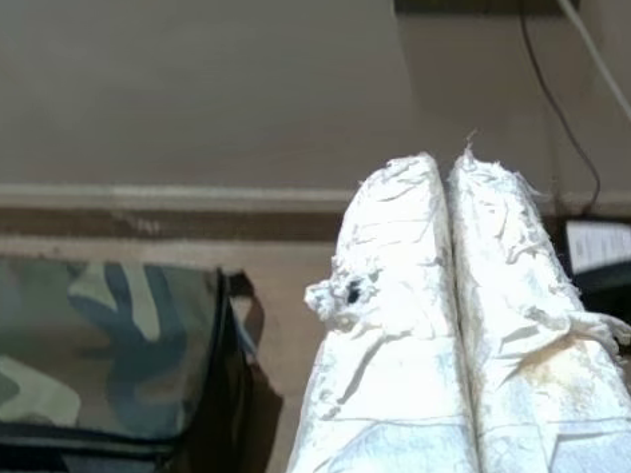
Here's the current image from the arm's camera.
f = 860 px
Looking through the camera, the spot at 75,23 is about 35 inches away.
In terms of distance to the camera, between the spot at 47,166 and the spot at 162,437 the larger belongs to the spot at 47,166.
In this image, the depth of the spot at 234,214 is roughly 42 inches.
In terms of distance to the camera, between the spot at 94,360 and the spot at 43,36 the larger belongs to the spot at 43,36.
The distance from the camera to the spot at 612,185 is 39 inches.
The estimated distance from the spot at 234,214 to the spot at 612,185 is 18 inches.
